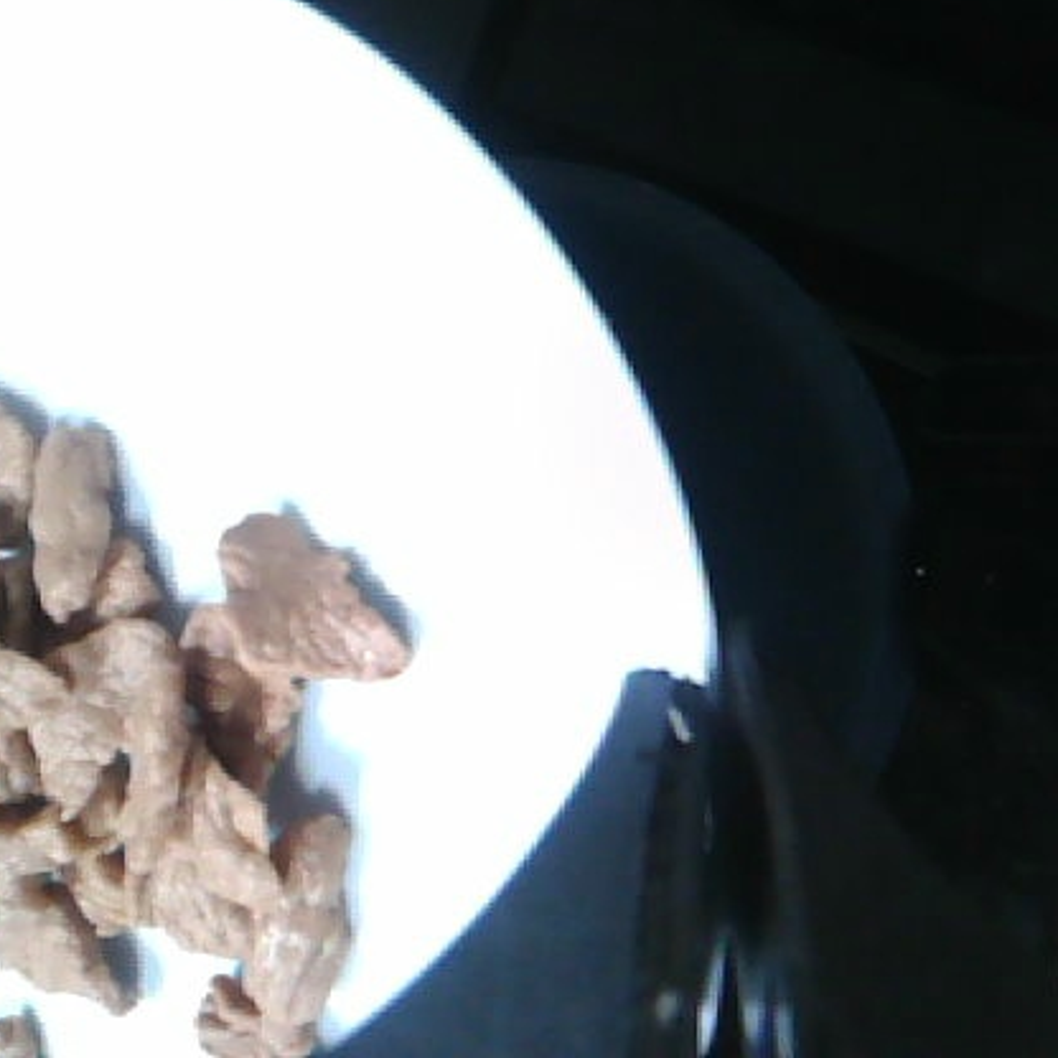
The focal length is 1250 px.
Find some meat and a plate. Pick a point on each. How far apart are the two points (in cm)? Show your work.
Meat: at (72, 517), depth ≈ 17.3 cm
Plate: at (179, 212), depth ≈ 15.3 cm
Difference in the image plane ≈ 4.5 cm
Depth difference = 17.3 - 15.3 = 2.0 cm
Total distance = √(difference in the image plane² + depth difference²) = √(4.5² + 2.0²) = 4.9 cm
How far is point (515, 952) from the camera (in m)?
0.071
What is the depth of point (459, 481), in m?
0.144
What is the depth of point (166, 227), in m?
0.157
